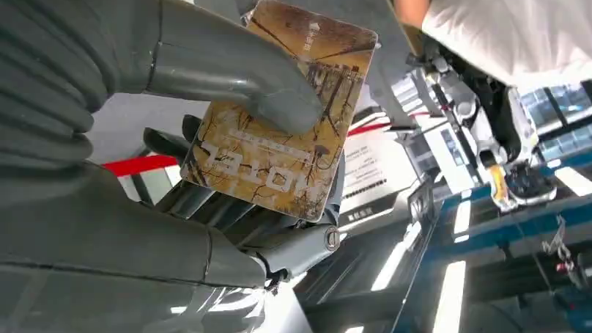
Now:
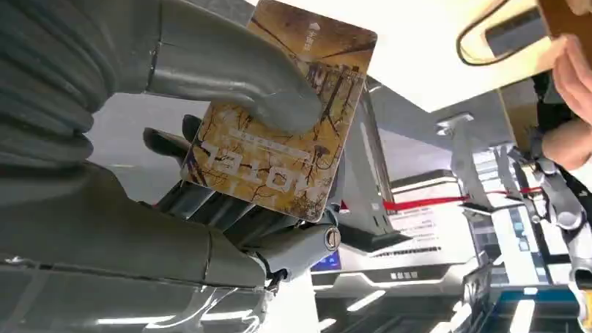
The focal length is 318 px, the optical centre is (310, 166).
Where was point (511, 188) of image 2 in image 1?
[433, 108]
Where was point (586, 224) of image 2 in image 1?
[480, 109]
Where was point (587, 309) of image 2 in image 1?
[496, 185]
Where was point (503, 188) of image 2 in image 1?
[425, 108]
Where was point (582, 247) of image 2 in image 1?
[481, 131]
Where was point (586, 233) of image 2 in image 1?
[482, 117]
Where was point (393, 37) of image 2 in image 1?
out of view
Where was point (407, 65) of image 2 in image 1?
out of view
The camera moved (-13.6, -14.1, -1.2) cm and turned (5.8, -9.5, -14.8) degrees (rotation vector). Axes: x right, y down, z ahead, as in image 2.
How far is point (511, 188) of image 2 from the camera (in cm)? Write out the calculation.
Same point in image 1: (433, 108)
Lens distortion: small
Corrected for the turn = (433, 108) rotated by (-5.8, 9.5, 14.8) degrees = (504, 180)
Shift in y = 180 - 188 = -8 px, too small to triangulate
Estimated depth ≈ 503.6 cm
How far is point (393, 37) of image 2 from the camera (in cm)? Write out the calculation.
Same point in image 1: out of view, so can't triangulate
Estimated depth ≈ 31.3 cm
